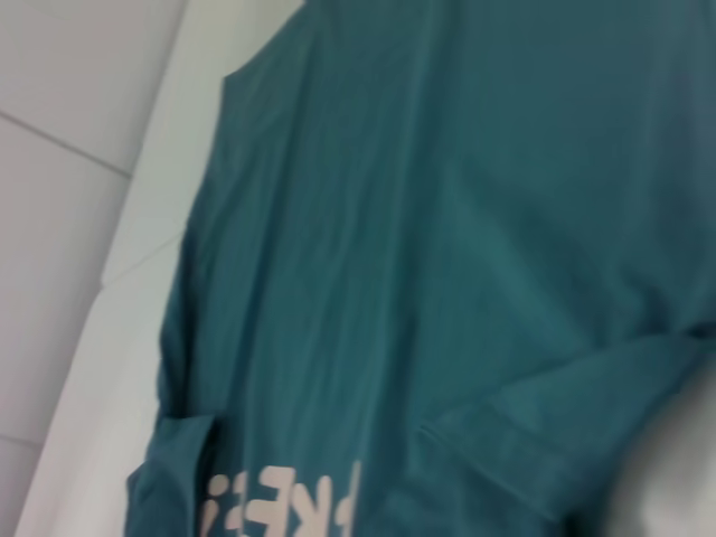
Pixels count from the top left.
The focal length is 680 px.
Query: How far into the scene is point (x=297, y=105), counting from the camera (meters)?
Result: ~0.589 m
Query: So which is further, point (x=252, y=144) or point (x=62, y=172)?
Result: point (x=62, y=172)
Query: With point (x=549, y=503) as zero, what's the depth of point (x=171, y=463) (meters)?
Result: ~0.228 m
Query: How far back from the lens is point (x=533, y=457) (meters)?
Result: ~0.266 m
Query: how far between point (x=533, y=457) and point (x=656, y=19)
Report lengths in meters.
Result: ~0.199 m
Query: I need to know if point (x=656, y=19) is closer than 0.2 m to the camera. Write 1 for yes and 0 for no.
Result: 0
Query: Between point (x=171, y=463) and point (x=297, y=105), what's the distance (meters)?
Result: ~0.310 m
